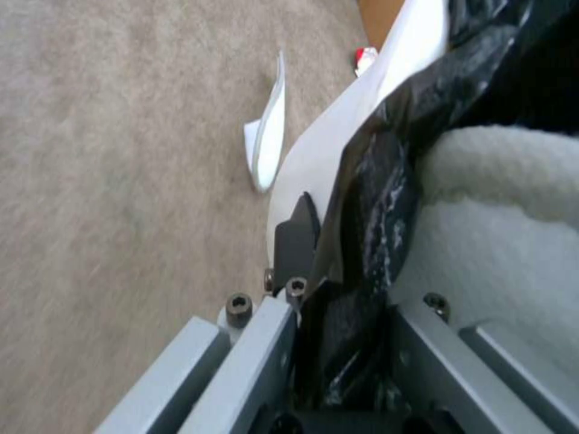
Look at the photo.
The distance between the lens and point <264, 405> is 7 centimetres.
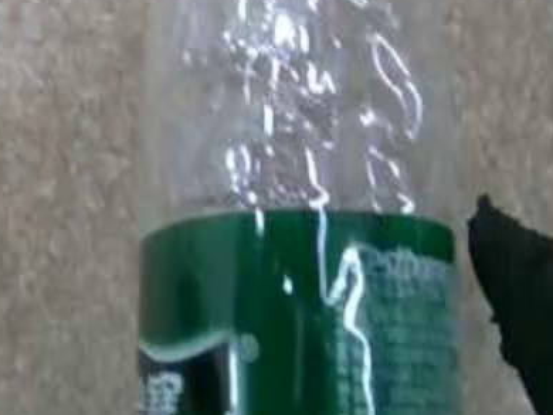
The distance between the lens and the plastic bottle near <298, 354> is 10 centimetres.
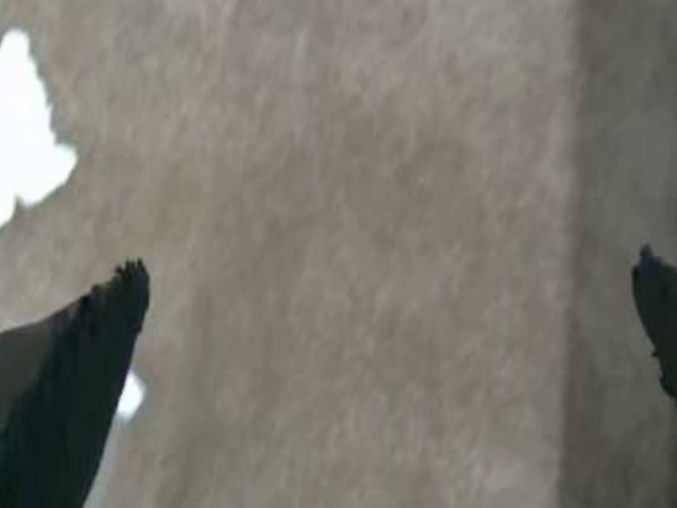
The distance between the lens and point <117, 45> is 45 centimetres.
